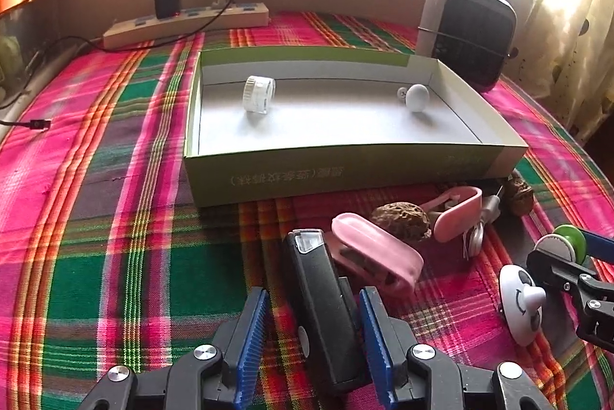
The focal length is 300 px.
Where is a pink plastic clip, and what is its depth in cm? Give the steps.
Pixel: (389, 265)
Endpoints: (332, 230), (416, 282)
Size in pixels = √((416 - 332)² + (282 - 230)²) = 99 px
Real size ≈ 4.3 cm
Distance = focal length × real size / size in pixels = 300 × 4.3 / 99 = 13.0 cm
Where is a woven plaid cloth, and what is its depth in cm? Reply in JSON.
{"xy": [86, 262], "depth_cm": 12.3}
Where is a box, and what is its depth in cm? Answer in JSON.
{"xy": [338, 127], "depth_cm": 21.2}
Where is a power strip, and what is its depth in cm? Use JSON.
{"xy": [253, 14], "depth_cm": 34.8}
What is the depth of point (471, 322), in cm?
13.0
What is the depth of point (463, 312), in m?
0.134
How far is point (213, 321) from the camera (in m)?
0.118
